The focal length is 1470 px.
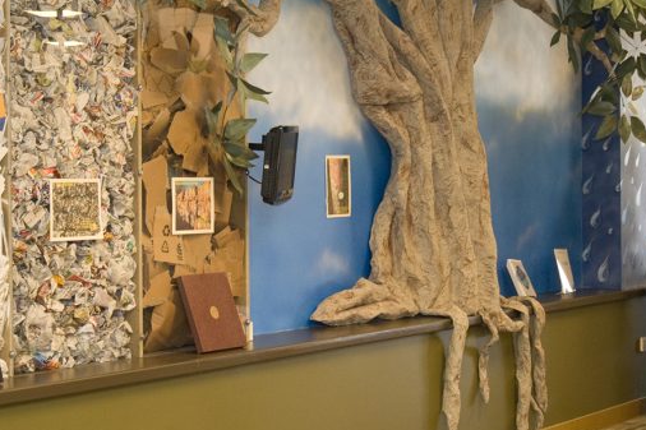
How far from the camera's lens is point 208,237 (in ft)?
19.7

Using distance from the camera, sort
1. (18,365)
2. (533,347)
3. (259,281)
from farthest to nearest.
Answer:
(533,347), (259,281), (18,365)

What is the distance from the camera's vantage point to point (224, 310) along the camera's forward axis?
230 inches

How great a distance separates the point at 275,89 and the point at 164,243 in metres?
0.95

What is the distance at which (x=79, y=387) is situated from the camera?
492cm

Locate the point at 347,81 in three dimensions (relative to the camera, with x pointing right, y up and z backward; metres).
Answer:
(0.11, 0.62, -6.79)

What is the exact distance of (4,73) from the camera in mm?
5053

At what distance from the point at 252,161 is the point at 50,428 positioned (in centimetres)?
160

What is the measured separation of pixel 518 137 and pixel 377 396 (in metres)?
2.34

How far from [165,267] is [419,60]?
5.65 feet

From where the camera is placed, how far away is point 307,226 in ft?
21.6

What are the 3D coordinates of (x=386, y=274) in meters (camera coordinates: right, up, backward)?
(0.30, -0.28, -6.90)

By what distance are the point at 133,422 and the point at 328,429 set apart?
45.8 inches

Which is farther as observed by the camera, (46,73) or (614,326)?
(614,326)

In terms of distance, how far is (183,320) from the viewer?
19.4ft

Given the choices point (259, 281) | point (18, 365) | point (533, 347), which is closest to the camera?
point (18, 365)

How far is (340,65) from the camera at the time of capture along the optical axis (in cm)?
674

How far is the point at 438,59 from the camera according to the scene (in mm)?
6894

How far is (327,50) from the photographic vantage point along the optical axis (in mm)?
6649

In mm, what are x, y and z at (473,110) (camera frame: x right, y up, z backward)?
(733, 512, -7192)

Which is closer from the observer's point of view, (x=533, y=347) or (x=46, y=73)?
(x=46, y=73)

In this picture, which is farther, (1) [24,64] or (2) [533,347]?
(2) [533,347]

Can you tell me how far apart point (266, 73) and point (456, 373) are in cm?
166
